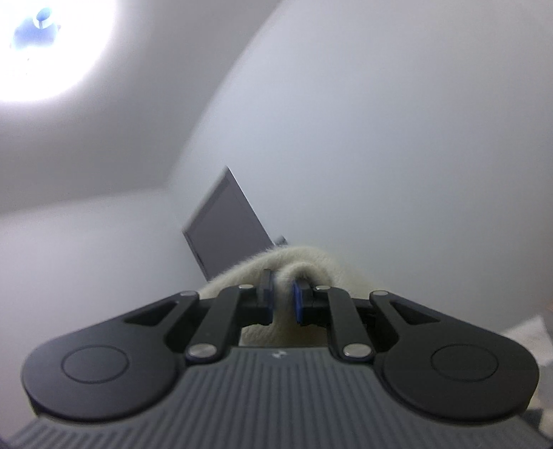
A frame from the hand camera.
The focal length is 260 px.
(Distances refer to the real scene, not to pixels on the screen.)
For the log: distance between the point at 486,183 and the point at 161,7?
70.8 inches
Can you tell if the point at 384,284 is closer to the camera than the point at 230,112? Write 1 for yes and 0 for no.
1
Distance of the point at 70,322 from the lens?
55.9 inches
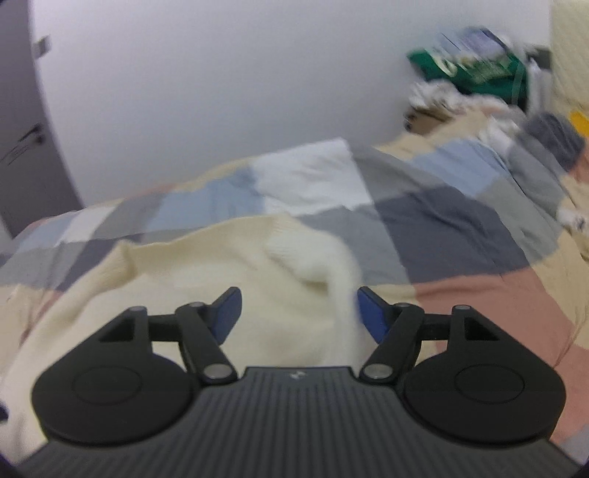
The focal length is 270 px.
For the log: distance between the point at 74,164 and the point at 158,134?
20.3 inches
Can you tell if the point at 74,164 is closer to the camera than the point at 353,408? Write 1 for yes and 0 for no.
0
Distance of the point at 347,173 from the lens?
17.0 inches
